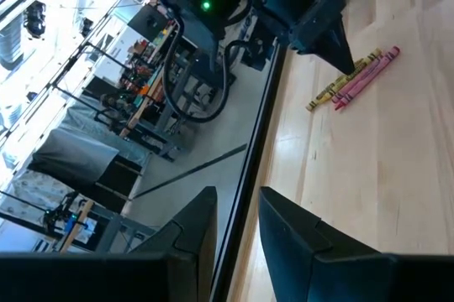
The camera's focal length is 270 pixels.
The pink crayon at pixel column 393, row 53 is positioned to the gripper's right.
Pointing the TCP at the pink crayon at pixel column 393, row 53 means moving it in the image up.
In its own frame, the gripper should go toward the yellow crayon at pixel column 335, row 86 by 15.0 cm to the right and 1.5 cm up.
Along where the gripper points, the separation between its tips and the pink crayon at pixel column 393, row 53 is 23.2 cm.
